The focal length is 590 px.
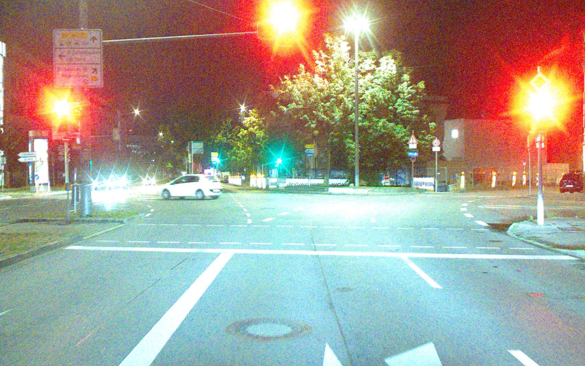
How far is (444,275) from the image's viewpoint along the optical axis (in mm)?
8997

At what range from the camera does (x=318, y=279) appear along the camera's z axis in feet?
28.5

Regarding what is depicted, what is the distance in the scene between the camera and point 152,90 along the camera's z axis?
1930 cm

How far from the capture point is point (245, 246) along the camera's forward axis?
1251cm

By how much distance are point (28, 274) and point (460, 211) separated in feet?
56.5

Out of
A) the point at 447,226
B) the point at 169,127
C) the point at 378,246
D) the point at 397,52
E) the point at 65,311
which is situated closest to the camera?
the point at 65,311

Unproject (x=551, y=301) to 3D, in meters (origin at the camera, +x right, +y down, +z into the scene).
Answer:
(3.17, 1.38, 7.13)

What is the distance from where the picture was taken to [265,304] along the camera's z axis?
7194mm

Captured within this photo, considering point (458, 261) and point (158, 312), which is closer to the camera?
point (158, 312)

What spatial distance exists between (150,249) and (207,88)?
56.8 meters

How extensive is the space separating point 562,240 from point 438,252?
349 cm

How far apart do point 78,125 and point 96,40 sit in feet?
8.92

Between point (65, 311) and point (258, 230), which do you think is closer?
point (65, 311)

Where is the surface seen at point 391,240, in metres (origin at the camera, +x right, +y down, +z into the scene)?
(2.31, 1.28, 13.60)

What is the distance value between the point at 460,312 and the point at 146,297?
3.81 meters

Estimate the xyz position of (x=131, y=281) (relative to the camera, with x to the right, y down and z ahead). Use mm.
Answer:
(-2314, 1356, 8533)

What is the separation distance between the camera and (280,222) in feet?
61.6

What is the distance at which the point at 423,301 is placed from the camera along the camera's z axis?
23.7 feet

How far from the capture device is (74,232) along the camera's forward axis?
15.2 meters

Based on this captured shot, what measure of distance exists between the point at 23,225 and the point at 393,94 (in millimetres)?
37757

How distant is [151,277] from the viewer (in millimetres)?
8773

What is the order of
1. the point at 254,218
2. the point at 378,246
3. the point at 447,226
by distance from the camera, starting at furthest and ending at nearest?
1. the point at 254,218
2. the point at 447,226
3. the point at 378,246
